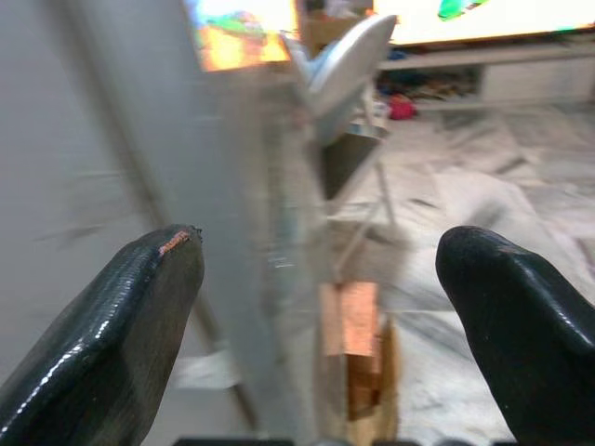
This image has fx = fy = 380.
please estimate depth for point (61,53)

12.4 cm.

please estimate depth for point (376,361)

80.5 cm.

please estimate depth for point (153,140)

14.6 cm.

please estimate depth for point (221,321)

21.2 cm.

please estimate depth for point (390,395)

86.5 cm.

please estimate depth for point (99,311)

6.1 cm.

